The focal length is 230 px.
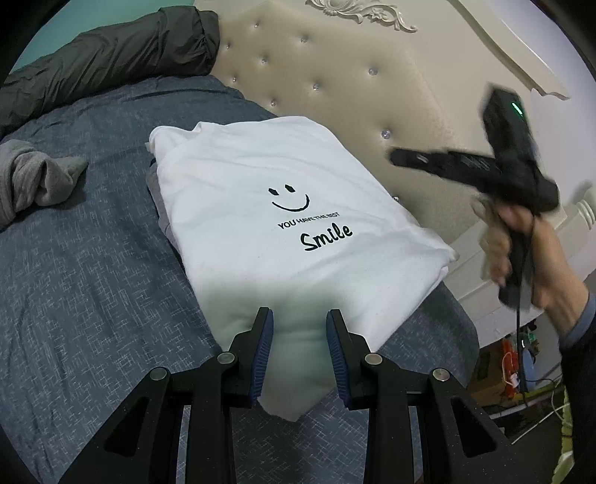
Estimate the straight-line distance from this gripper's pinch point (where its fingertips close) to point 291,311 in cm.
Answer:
2.3

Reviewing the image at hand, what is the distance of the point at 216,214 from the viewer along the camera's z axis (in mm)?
186

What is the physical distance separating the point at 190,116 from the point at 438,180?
0.631m

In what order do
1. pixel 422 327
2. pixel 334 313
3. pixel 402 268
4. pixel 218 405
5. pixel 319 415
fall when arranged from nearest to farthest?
pixel 218 405 → pixel 334 313 → pixel 402 268 → pixel 319 415 → pixel 422 327

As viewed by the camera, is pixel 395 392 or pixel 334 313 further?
pixel 334 313

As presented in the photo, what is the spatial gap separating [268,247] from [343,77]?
1.526ft

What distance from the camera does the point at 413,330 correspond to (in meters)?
0.328

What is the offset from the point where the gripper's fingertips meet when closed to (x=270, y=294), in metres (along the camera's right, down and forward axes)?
(-0.020, -0.005, 0.027)

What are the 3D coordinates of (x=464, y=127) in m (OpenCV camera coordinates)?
(0.329, -0.248, 0.318)

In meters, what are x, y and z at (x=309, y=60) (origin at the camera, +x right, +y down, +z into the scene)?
(0.026, -0.465, 0.412)

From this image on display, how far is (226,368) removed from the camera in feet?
0.253

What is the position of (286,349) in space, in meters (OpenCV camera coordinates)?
(-0.008, 0.064, 0.143)

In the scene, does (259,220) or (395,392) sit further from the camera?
(259,220)

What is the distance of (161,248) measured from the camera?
271mm

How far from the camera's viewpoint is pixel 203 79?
575 millimetres

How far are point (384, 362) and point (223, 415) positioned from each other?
0.207 feet

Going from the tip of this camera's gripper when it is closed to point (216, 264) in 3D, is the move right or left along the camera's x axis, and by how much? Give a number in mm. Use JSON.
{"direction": "left", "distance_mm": 61}

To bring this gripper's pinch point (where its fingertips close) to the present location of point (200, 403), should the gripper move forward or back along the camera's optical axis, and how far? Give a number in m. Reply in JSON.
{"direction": "back", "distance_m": 0.072}

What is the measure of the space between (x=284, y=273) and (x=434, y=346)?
0.326 meters

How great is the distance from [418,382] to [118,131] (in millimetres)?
675

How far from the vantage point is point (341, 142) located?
1.605ft

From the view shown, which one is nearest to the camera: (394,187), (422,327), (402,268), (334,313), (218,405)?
(218,405)

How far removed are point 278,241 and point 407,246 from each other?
12.4 cm

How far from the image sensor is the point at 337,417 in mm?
263

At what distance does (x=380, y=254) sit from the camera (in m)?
0.191

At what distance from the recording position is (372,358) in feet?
0.275

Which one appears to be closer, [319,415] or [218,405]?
[218,405]
